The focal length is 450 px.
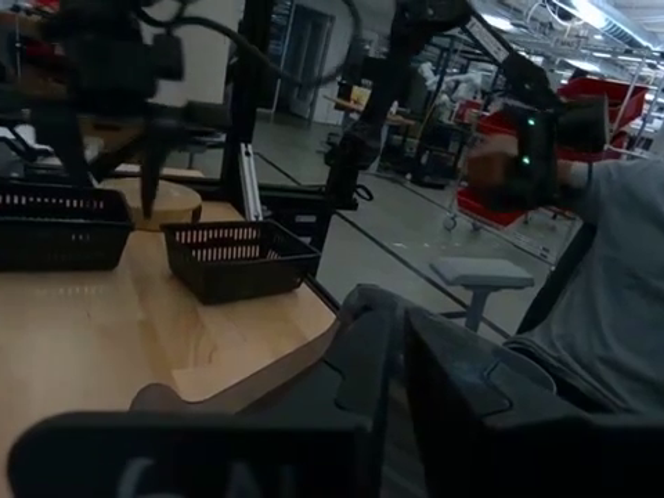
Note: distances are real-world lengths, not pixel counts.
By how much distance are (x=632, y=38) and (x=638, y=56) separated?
0.613 feet

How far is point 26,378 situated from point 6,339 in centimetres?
5.5

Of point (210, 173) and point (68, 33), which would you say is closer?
point (68, 33)

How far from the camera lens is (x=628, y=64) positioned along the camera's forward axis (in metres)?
4.268

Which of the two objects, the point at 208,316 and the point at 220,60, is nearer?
the point at 208,316

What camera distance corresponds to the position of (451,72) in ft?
13.129

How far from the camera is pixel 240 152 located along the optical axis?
0.783m

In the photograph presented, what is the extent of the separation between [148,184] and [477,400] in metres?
0.383

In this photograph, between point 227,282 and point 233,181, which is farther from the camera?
point 233,181

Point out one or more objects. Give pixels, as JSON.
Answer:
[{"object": "seated person", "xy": [661, 277]}]

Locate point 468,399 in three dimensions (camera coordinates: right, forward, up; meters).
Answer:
(0.020, 0.064, -0.022)

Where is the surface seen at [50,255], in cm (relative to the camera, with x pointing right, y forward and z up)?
(-28.5, 47.1, -0.6)

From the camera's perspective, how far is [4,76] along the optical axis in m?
0.586

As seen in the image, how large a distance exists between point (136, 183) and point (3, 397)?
0.415 meters

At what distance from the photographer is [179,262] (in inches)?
19.79

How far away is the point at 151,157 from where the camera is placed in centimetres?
38.5

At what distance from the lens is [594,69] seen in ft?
14.371

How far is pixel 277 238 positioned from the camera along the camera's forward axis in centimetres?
61.5
